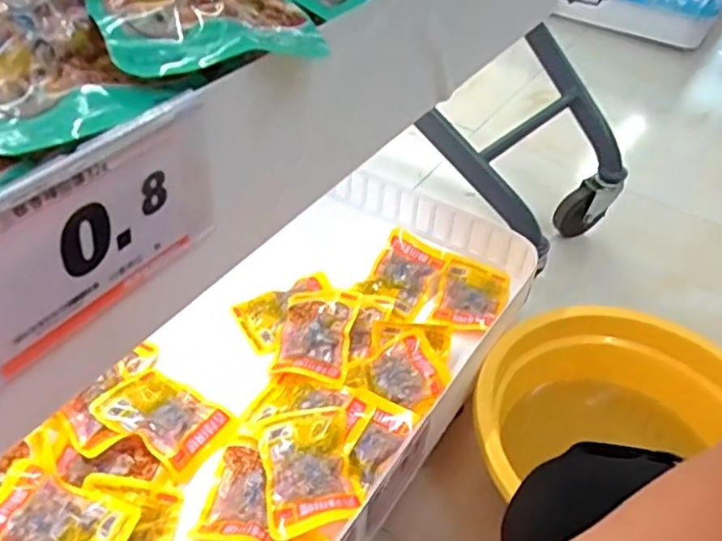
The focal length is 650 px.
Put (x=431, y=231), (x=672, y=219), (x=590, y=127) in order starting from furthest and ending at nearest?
(x=672, y=219), (x=590, y=127), (x=431, y=231)

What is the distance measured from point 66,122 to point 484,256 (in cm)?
64.7

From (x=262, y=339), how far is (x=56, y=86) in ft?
1.67

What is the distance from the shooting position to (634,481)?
384 millimetres

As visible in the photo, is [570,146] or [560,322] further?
[570,146]

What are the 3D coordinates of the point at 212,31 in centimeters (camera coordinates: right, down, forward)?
(-5.6, -9.0, 24.3)

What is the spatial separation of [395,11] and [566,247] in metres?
0.76

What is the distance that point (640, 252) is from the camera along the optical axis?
105.6 centimetres

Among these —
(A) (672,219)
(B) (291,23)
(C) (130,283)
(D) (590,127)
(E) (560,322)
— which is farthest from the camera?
(A) (672,219)

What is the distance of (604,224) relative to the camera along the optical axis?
1005mm

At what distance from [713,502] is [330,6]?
284 millimetres

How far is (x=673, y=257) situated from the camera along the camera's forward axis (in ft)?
3.53

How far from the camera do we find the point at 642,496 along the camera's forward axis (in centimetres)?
30.0

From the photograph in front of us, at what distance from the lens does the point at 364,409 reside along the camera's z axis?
2.067 ft

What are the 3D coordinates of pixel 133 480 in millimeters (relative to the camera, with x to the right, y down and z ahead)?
(-196, 181, 558)

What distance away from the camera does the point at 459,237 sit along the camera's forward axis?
80.6cm

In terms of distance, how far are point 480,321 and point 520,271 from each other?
96mm

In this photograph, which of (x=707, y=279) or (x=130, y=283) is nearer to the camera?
(x=130, y=283)

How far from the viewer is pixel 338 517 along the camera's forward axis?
54.5 cm

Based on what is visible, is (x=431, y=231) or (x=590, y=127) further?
(x=590, y=127)

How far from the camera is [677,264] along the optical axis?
1074 mm

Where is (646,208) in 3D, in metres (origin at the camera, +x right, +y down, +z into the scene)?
(0.456, -0.099, 1.036)

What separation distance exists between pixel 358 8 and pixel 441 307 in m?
0.47
